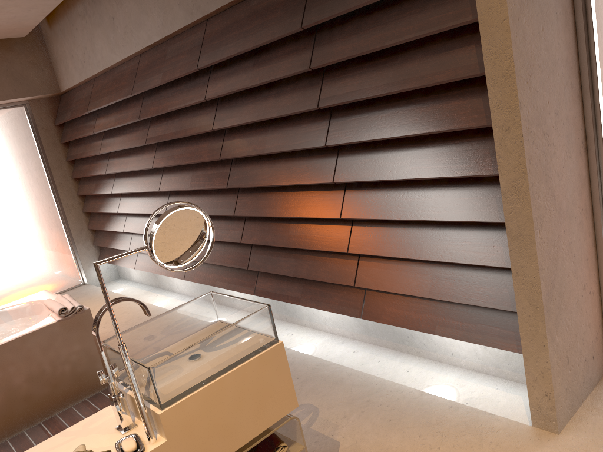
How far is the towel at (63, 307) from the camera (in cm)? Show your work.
Edge pixels: (50, 315), (78, 302)
True size ~ 18.1 cm
Size in the image = sqrt((78 - 50)**2 + (315 - 302)**2) = 31 px
Focal length ~ 520 px
Distance = focal length * true size / size in the image = 520 * 18.1 / 31 = 303.6 cm
